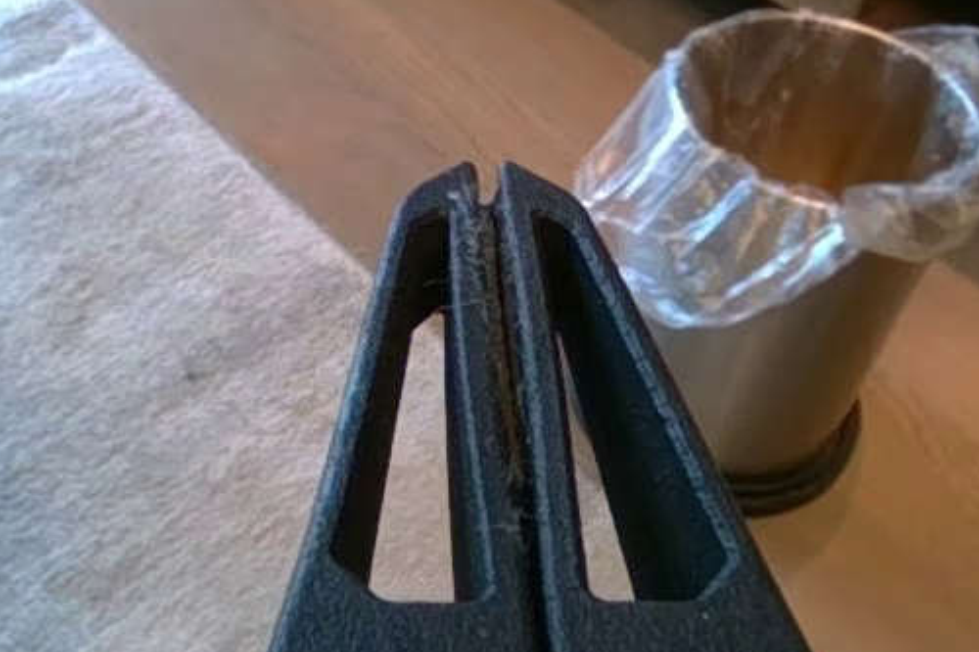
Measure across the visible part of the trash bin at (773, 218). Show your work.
Real size ≈ 21.1 cm
Opposite edges: (614, 127), (908, 296)
Size in the image = √((908 − 614)² + (296 − 127)²) = 339 px
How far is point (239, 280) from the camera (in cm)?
109.1
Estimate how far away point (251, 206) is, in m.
1.153
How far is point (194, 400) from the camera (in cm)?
100.3
